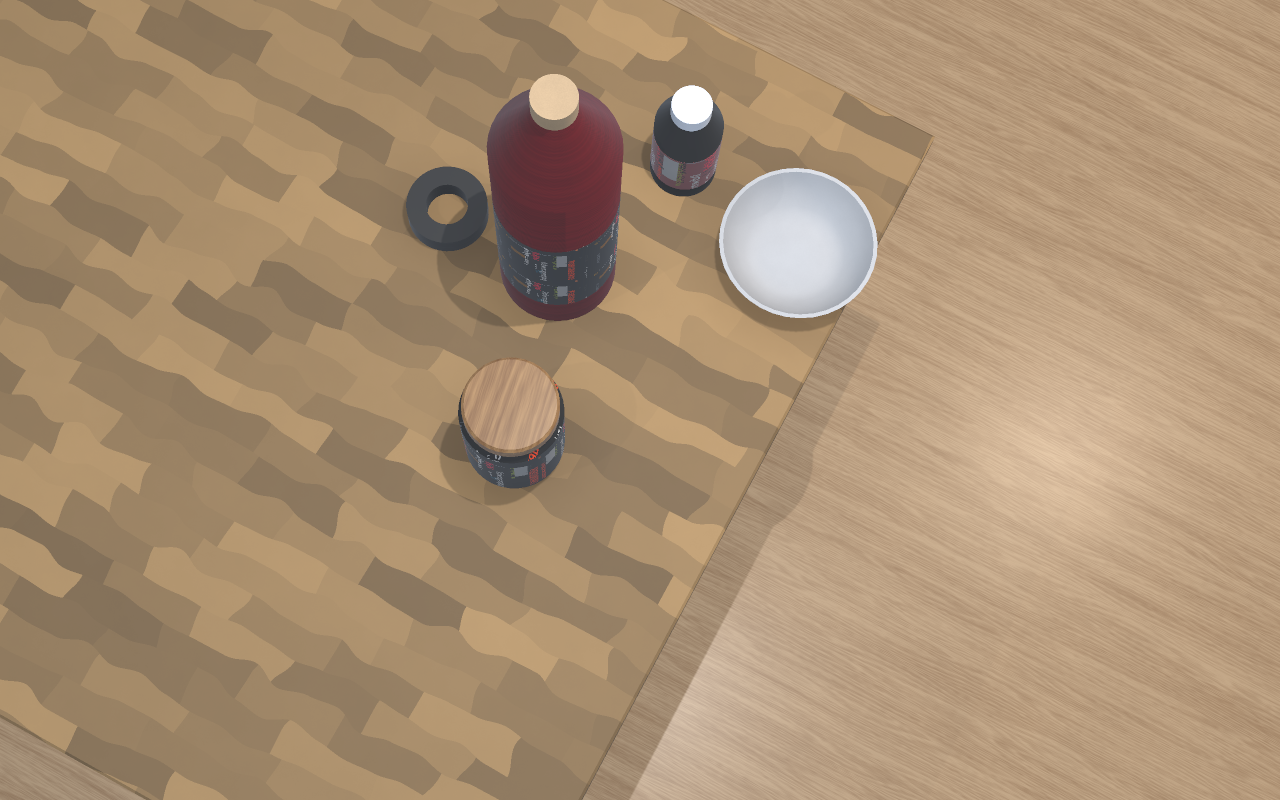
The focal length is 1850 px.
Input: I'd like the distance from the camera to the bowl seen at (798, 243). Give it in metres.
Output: It's roughly 1.42m from the lens.
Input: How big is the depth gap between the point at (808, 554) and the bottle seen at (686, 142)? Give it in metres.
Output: Looks like 0.79m.
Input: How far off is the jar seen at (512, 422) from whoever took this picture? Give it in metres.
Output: Depth: 1.27m.
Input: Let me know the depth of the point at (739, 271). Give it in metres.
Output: It's about 1.40m away.
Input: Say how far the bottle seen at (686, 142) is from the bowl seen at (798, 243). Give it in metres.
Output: About 0.13m.
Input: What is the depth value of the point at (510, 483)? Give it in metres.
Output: I'd say 1.34m.
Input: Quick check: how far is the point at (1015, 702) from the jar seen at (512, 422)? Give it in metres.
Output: ~1.03m
